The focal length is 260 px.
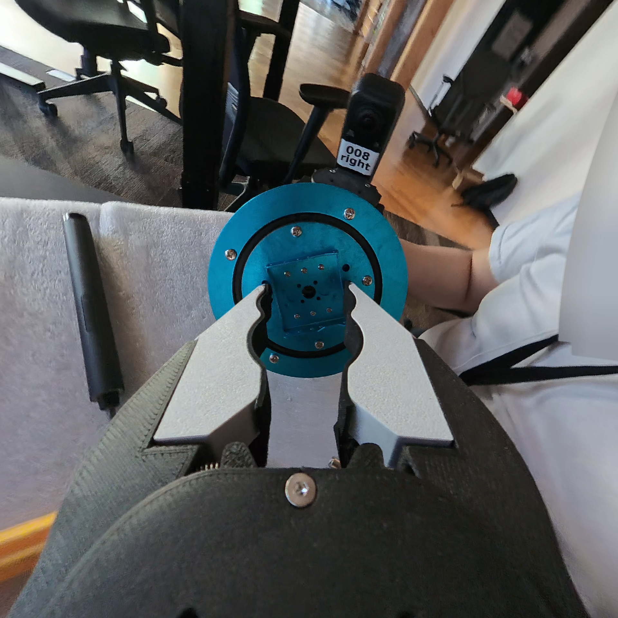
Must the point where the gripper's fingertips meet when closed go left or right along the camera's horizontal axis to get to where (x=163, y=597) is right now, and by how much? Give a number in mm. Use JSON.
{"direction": "left", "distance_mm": 21}

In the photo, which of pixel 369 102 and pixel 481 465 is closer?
pixel 481 465

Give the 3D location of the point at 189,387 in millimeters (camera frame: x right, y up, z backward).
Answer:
(-35, -23, -76)

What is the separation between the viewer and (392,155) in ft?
9.40

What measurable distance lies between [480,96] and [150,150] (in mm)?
3353

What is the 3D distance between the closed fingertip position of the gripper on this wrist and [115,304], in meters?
0.15

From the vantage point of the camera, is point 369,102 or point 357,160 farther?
point 357,160

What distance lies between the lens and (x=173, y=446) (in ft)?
0.20

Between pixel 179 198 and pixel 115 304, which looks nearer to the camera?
pixel 115 304

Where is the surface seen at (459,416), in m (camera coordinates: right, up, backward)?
(0.039, -0.028, -0.067)

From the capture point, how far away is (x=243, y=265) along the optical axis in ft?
0.49

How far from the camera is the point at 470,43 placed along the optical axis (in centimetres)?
418.4

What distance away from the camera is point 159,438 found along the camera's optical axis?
0.06 metres

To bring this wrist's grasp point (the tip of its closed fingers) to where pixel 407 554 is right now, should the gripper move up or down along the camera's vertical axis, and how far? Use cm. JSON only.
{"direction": "down", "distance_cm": 5.4}

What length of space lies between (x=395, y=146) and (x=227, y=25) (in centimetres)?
329.4

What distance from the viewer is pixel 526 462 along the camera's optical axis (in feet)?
0.72

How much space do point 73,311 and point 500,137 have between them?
428.1cm

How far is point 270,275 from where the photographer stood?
148mm

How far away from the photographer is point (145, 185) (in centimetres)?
126.3

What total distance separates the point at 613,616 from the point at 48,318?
0.42 meters

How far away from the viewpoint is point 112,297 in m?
0.19

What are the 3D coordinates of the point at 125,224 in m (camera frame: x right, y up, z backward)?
(-0.164, 0.076, -0.232)

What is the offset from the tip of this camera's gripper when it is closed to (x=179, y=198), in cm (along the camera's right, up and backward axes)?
(-64.8, 54.1, -114.5)

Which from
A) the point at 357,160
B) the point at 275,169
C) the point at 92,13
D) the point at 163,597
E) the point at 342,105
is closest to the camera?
the point at 163,597

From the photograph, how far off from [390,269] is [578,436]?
0.20 meters

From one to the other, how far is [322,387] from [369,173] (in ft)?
0.73

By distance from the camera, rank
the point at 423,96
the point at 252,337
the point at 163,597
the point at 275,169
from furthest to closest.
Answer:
the point at 423,96
the point at 275,169
the point at 252,337
the point at 163,597
